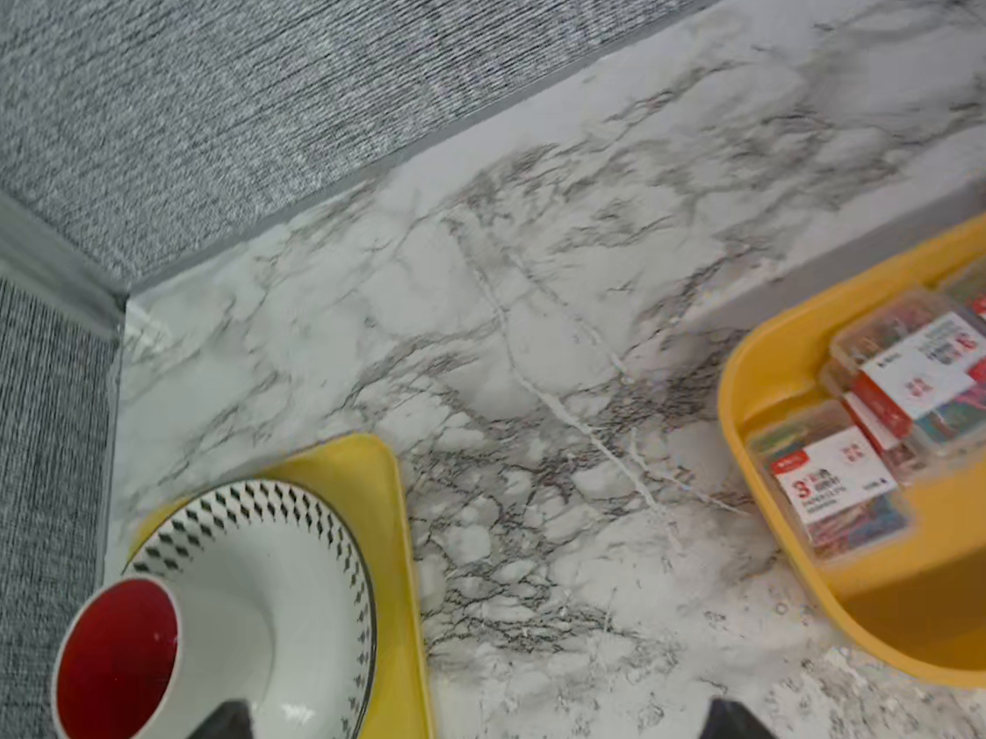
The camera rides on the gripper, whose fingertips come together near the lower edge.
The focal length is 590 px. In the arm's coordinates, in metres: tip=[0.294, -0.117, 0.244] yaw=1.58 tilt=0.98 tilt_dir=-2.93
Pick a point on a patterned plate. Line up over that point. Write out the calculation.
Patterned plate: at (258, 541)
Going straight down, the gripper lands at: (606, 725)
Gap right in the picture ≈ -0.212 m
Gap up in the picture ≈ 0.102 m
Picture right, in the arm's axes = (cos(yaw), sin(yaw)) = (cos(1.58), sin(1.58)) = (-0.009, 1.000)
Picture up, in the arm's axes = (-sin(yaw), cos(yaw)) = (-1.000, -0.009)
Move = gap right × picture right + gap up × picture up = -0.212 × (-0.009, 1.000) + 0.102 × (-1.000, -0.009) = (-0.100, -0.213) m
Goal = tip + move = (0.294, -0.117) + (-0.100, -0.213) = (0.194, -0.330) m
Length of the move = √((-0.100)² + (-0.213)²) = 0.235 m
Lined up before the move (within 0.02 m)? 0.235 ≥ 0.02, so no
